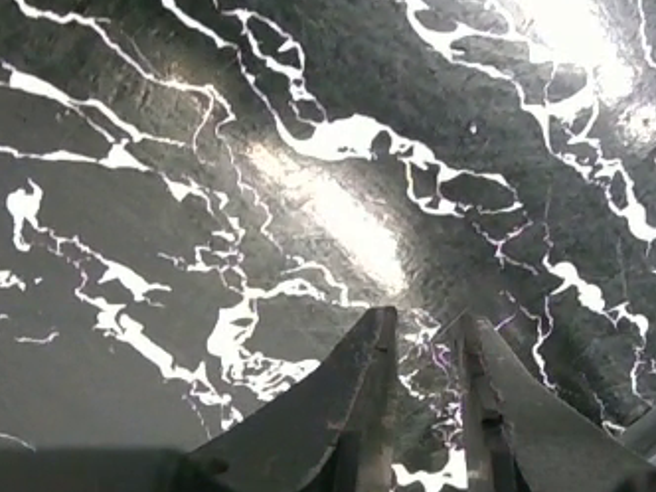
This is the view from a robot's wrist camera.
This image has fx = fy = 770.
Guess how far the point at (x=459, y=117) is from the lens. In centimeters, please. 25.5 cm.
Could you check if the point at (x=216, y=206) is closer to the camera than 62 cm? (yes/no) Yes.
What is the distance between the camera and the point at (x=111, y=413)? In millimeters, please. 290 mm.
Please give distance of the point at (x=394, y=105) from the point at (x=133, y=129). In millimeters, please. 82 mm.
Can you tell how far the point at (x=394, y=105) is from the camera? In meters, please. 0.252 m.
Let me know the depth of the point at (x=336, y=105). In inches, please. 9.9 in.
